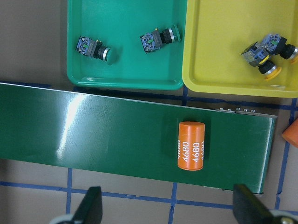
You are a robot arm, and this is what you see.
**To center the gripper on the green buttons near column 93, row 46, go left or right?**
The answer is left.

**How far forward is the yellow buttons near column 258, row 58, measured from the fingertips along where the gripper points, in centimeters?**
About 28.4 centimeters along the axis.

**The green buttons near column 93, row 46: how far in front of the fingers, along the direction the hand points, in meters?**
0.300 meters from the fingertips.

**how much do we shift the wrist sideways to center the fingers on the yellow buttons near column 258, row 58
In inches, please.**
Something like 8.0 inches to the right.

